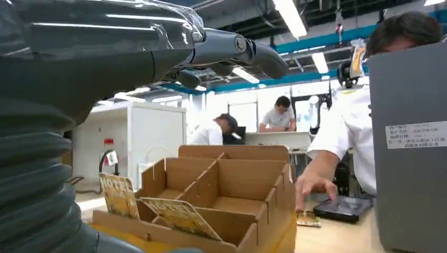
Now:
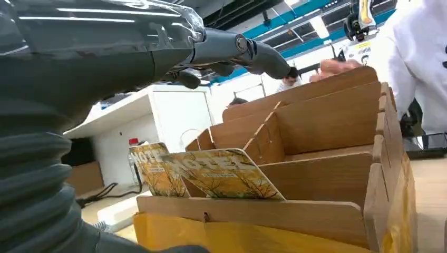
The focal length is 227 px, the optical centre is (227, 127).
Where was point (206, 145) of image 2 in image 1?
[160, 173]
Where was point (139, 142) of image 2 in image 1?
[114, 142]
